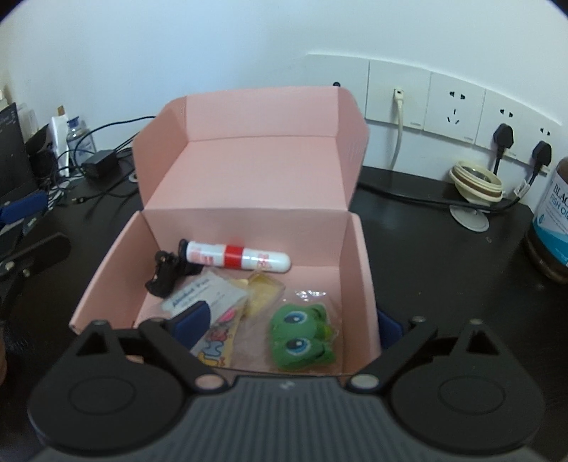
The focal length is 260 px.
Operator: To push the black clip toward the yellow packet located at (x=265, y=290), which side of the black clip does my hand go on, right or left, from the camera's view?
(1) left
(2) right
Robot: (1)
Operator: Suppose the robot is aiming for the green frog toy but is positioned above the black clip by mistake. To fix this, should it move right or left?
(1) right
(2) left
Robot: (1)
